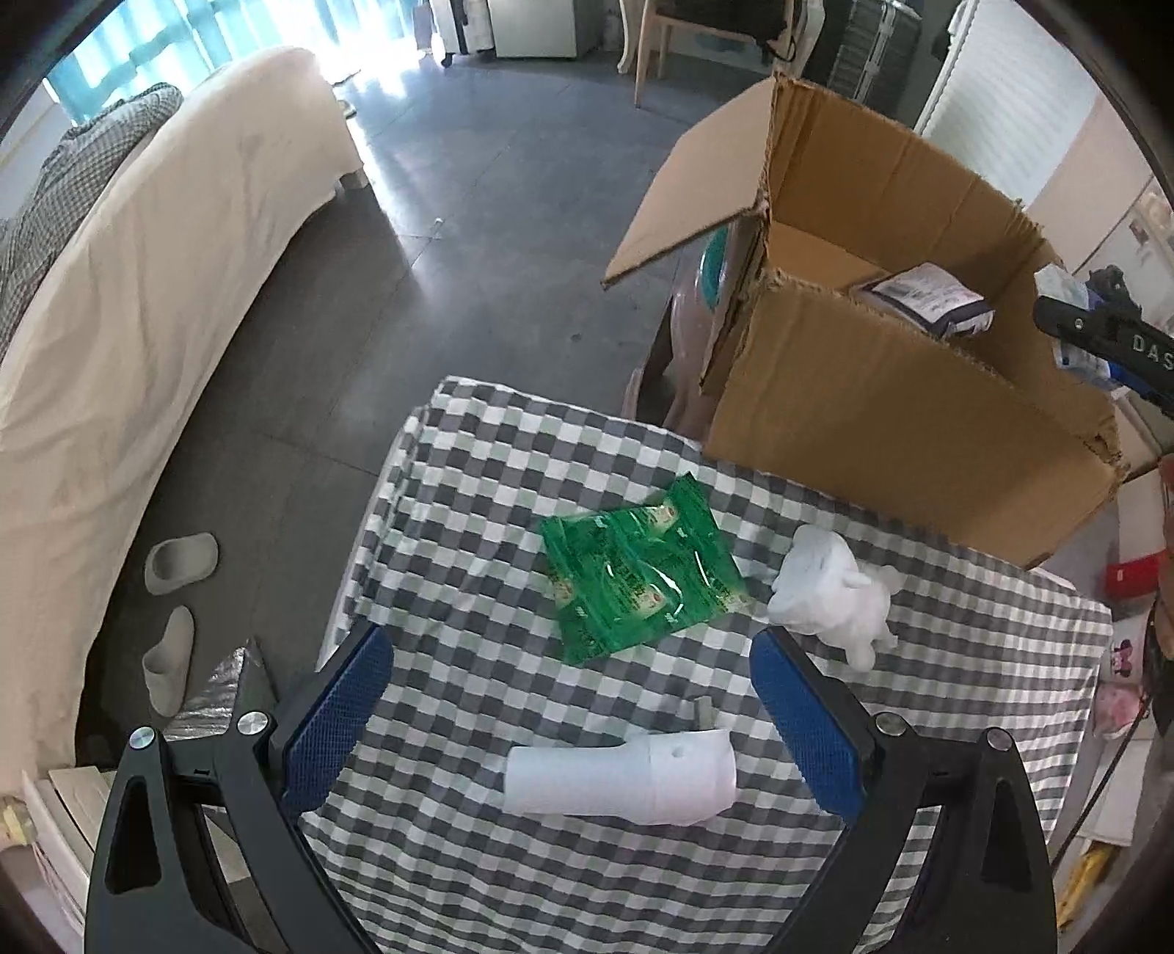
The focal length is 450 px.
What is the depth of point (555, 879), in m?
0.17
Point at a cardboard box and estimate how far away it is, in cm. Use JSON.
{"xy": [805, 382], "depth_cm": 16.9}
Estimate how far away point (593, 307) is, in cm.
91.6
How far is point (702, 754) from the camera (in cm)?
15.7
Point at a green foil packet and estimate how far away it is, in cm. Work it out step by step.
Pixel: (633, 574)
Opposite edges: (554, 594), (723, 540)
Size in pixels = sqrt((723 - 554)^2 + (594 - 540)^2) = 177 px
True size ≈ 8.5 cm
Depth = focal length * true size / size in pixels = 450 * 8.5 / 177 = 21.6 cm
